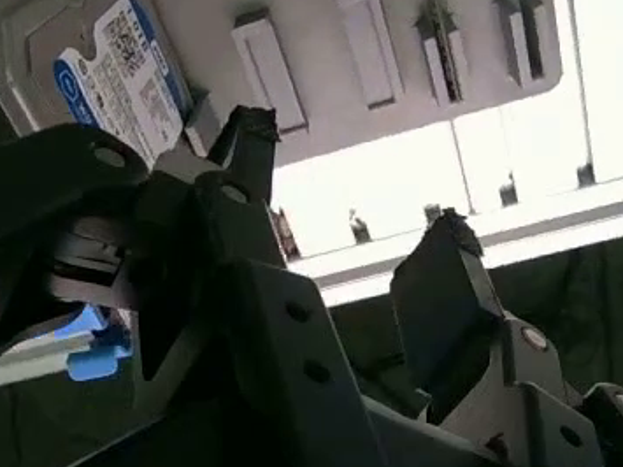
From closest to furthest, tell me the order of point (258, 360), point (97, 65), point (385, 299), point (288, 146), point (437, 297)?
point (258, 360) < point (437, 297) < point (97, 65) < point (288, 146) < point (385, 299)

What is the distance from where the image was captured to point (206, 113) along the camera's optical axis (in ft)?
1.046

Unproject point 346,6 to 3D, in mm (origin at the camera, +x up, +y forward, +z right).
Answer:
(97, 298, 15)

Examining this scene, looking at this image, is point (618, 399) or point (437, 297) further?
point (437, 297)

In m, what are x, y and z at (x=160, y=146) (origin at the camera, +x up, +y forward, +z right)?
(0.034, 0.272, -0.059)

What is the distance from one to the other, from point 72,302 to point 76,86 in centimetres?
13.4

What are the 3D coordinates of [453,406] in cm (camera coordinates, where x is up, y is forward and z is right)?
(-3.0, 12.3, 2.5)

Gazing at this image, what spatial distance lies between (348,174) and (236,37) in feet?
0.311

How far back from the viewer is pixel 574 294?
55.29 inches

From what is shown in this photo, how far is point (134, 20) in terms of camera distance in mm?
276

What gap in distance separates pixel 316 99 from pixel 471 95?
2.85 inches

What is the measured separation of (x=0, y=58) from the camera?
0.592ft

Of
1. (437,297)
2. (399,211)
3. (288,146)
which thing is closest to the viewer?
(437,297)

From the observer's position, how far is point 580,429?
0.314 ft

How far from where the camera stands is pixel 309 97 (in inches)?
12.91

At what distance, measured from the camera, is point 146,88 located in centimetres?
27.1

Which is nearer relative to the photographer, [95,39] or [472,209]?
[95,39]

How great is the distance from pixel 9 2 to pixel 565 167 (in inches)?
10.69

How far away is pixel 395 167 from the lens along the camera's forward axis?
0.358 metres

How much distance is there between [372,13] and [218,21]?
69 millimetres

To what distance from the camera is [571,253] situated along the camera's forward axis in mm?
1357

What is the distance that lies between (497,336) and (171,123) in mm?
202

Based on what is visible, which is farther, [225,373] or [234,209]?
[234,209]
